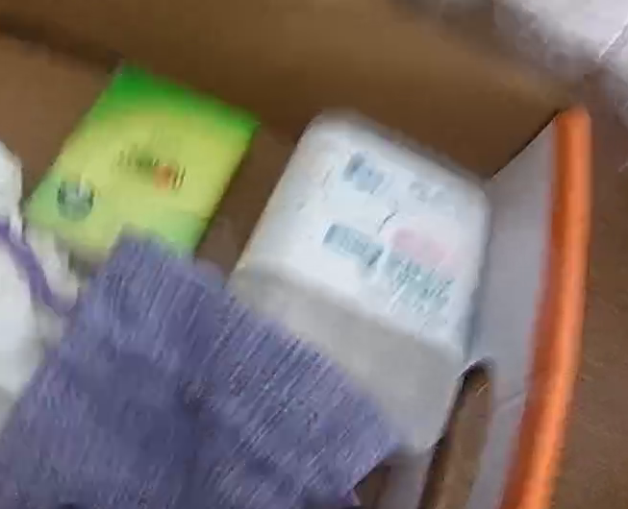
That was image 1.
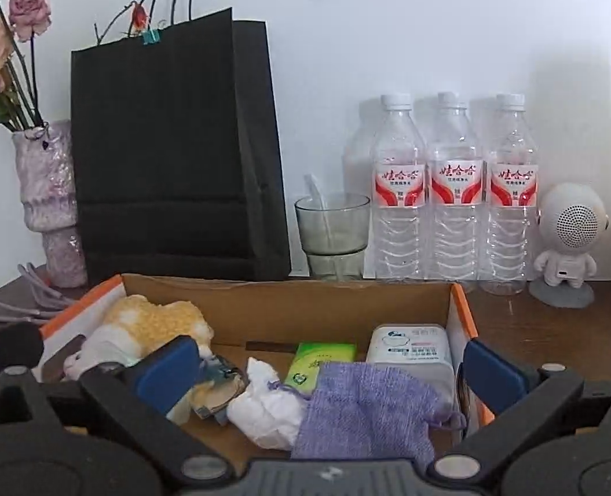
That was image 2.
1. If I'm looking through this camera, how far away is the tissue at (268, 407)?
10.5 inches.
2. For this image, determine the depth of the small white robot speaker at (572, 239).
15.6 inches.
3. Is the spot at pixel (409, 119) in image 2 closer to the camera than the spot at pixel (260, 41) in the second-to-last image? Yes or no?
No.
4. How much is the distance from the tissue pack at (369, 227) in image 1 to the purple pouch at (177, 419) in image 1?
2.9 inches.
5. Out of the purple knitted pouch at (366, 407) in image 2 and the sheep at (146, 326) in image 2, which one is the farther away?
The sheep.
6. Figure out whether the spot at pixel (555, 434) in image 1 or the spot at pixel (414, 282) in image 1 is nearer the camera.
The spot at pixel (555, 434) in image 1.
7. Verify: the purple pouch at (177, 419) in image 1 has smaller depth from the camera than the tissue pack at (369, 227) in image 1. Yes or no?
Yes.
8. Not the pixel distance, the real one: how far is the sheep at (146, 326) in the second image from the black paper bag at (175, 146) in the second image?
7.7 inches.
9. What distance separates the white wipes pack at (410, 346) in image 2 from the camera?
12.1 inches.
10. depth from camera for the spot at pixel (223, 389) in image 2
12.0 inches.
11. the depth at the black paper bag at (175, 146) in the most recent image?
17.3 inches.
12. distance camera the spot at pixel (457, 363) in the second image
11.0 inches.
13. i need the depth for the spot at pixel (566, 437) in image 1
9.0 inches.
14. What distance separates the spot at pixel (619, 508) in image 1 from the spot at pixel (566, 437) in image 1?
1.3 inches.
